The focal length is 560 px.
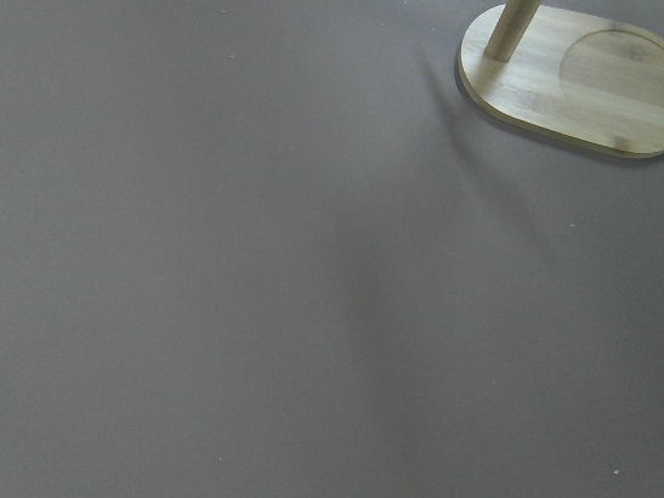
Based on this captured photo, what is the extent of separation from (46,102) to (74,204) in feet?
0.333

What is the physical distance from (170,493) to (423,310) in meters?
0.224

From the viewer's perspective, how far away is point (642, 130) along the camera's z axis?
49.3cm

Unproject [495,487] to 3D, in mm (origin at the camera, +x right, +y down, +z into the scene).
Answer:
(115, 168, 401)

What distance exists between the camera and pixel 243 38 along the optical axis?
0.510 metres

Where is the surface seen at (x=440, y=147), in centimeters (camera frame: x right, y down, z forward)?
(9.3, -8.7, 48.6)

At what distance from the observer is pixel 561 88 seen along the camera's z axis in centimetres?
50.3

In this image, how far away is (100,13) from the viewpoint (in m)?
0.511

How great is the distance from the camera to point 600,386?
428 mm

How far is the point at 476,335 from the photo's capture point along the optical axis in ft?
1.426

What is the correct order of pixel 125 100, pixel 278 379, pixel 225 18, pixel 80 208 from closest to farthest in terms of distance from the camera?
pixel 278 379 < pixel 80 208 < pixel 125 100 < pixel 225 18

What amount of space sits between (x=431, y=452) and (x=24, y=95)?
1.448ft

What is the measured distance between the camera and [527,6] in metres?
0.443

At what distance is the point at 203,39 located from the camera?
19.98 inches

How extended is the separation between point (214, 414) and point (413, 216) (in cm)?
21.7

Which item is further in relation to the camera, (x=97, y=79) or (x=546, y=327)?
(x=97, y=79)

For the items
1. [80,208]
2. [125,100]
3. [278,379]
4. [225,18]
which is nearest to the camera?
[278,379]

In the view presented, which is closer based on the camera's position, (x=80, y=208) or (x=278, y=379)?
(x=278, y=379)

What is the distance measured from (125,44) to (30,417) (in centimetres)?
32.2

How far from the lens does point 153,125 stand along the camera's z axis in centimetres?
47.7

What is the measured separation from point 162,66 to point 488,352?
0.367 metres

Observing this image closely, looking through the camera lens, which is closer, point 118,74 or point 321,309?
point 321,309

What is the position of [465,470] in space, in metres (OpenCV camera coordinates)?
(0.094, 0.157, 0.403)
